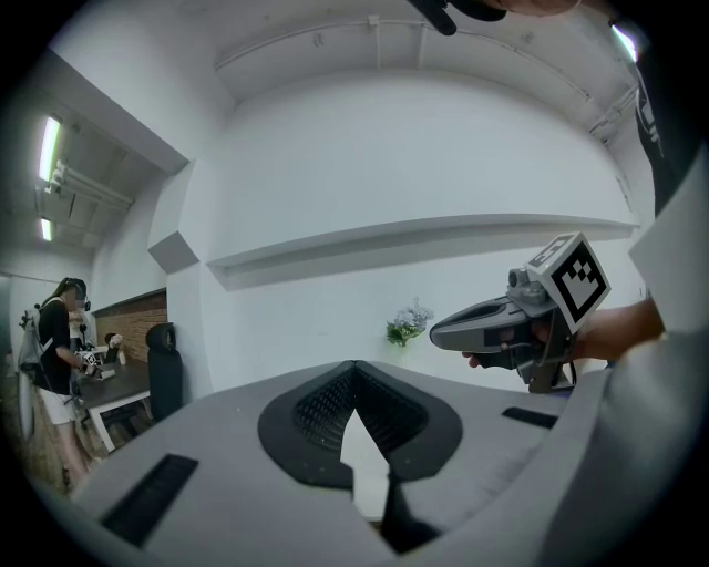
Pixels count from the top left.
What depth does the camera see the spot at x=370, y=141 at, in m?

Close to 0.685 m.

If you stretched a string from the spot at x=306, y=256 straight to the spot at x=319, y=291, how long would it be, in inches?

Best guess: 7.7 in.

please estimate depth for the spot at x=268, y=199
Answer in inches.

Its depth is about 28.1 in.

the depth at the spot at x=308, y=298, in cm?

Maybe 80.3 cm.

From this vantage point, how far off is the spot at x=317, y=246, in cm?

About 80.8 cm.

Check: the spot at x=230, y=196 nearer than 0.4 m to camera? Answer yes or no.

No.

